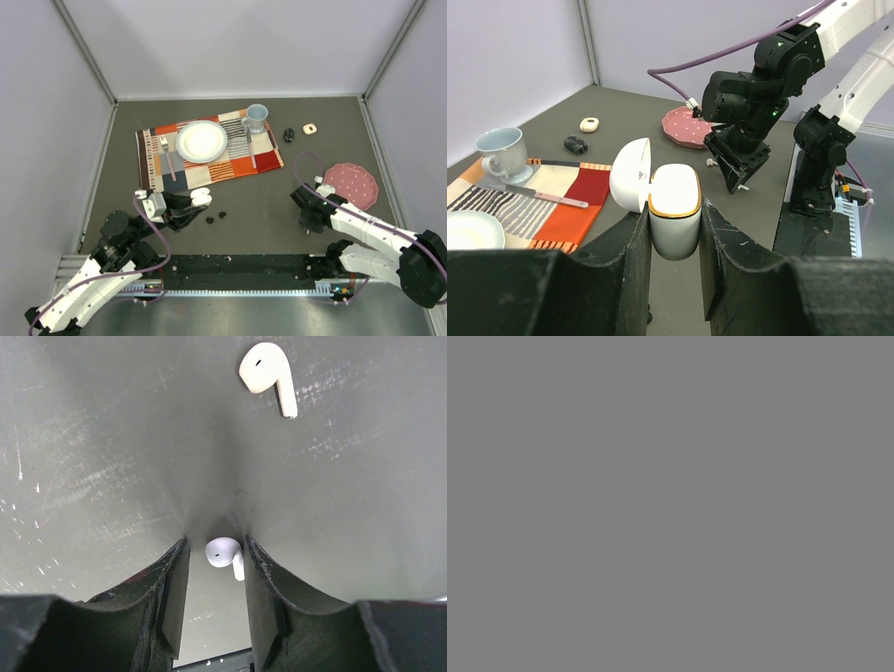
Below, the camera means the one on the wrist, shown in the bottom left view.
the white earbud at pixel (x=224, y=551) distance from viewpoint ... 0.148 meters.
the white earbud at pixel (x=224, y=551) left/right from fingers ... Right: 0.004 meters.
